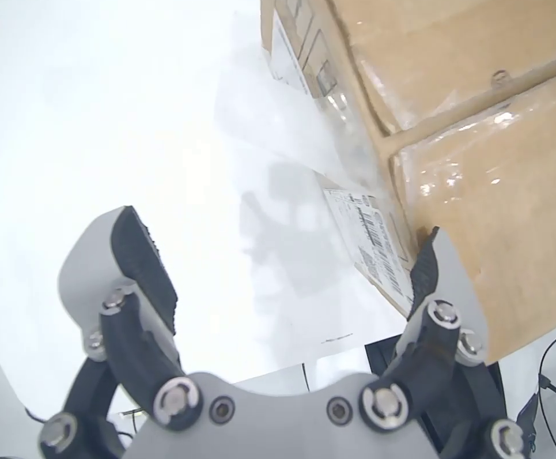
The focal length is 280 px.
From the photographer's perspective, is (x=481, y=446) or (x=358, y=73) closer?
(x=481, y=446)

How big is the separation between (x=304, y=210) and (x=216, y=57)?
165 mm

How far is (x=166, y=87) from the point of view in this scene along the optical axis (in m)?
0.246

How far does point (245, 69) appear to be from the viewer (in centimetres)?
24.7

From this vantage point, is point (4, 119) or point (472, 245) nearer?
point (472, 245)

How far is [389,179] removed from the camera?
0.373 ft

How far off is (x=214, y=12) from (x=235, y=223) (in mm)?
195

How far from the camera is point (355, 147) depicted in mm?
128

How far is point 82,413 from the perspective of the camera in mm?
72

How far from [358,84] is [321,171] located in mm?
164

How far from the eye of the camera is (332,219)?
27.7 centimetres

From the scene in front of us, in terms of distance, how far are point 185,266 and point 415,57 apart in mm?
252

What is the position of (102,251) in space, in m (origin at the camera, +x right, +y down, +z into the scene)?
(-0.060, 0.008, 0.094)

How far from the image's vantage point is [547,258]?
0.401 feet

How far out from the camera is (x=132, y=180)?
0.851 ft

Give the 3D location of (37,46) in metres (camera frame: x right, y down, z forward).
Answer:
(-0.221, -0.167, 0.231)

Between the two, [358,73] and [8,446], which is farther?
[8,446]

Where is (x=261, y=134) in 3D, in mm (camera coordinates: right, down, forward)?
(-15, -90, 259)

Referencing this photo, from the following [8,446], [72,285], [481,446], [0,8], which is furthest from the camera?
[8,446]

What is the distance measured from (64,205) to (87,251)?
217 millimetres

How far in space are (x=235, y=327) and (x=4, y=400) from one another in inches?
48.72

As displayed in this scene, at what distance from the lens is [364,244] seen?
20.2 cm

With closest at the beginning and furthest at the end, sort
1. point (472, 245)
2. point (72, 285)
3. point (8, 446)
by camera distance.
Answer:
point (72, 285) → point (472, 245) → point (8, 446)
